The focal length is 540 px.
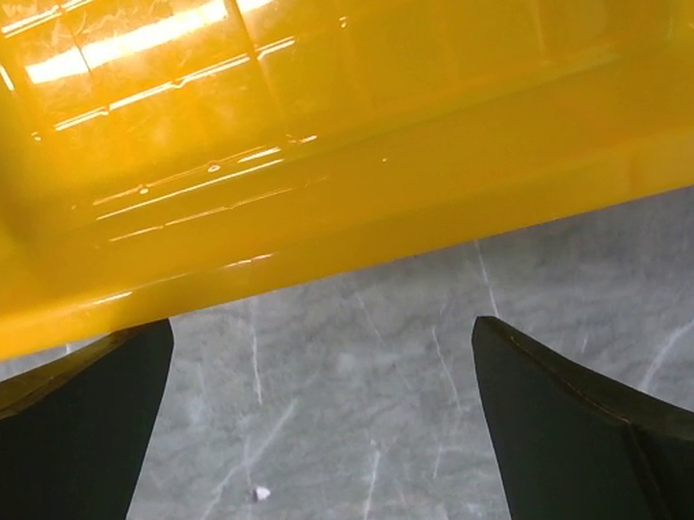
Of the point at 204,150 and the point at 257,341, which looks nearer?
the point at 204,150

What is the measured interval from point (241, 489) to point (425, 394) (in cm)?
9.5

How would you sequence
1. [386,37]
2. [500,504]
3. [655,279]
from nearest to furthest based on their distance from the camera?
[386,37] < [655,279] < [500,504]

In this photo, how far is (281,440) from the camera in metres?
0.216

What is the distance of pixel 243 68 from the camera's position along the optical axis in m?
0.155

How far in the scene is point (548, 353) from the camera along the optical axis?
113 millimetres

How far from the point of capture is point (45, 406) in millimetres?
87

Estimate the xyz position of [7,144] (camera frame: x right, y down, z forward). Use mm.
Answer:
(-109, -37, 169)

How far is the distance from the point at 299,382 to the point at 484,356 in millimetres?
85

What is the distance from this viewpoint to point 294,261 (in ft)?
0.368

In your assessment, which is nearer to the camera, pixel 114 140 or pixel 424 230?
pixel 424 230

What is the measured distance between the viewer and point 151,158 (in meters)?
0.168

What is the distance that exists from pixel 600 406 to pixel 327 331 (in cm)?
11.8

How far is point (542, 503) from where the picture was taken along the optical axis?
0.330 ft

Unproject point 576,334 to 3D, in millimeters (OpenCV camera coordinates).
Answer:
(79, 26, 185)

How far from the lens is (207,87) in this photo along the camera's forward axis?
0.518 ft

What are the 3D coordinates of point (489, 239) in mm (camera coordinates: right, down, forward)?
(46, -7, 173)

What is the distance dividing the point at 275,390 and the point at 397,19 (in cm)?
13.7

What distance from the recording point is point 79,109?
6.43 inches

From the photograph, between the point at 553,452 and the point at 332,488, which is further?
the point at 332,488

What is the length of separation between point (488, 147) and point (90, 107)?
120 mm

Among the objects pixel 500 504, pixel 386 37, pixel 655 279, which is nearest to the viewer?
pixel 386 37

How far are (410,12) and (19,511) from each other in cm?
14.2
